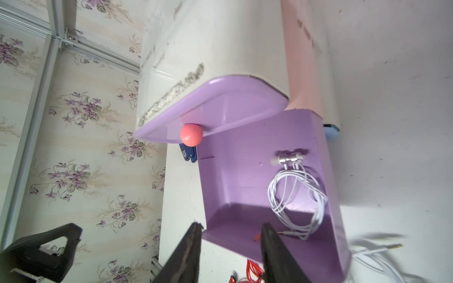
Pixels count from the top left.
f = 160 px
Input: Test item: indicate whether the pink knob is located left or right of the gripper.
(A) left
(B) right
Output: A
Input: Along the approach axis only, how far from the fingertips to the pink knob?
(A) 8.5 centimetres
(B) 17.6 centimetres
Output: A
